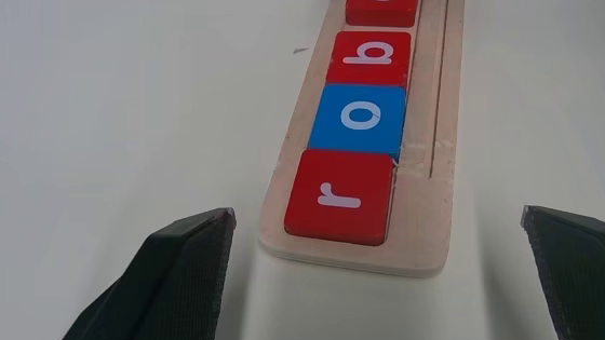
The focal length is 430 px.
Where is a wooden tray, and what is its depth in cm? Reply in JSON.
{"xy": [414, 250], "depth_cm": 11.8}
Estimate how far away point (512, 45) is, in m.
0.179
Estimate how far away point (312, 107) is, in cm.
15.2
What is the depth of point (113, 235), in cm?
13.9
